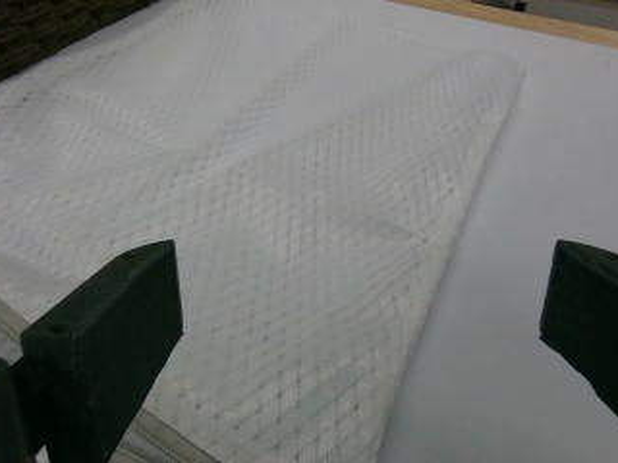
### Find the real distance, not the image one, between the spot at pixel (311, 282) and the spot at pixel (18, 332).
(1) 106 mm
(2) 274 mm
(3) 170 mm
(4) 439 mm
1

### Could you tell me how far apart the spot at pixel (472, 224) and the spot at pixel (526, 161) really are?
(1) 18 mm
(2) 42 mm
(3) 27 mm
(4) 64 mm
4

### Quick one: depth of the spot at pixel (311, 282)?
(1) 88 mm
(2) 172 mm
2

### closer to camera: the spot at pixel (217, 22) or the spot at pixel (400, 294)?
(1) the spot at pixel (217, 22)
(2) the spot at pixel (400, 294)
2

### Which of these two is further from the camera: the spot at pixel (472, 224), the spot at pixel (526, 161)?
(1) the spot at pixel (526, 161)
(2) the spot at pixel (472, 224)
1

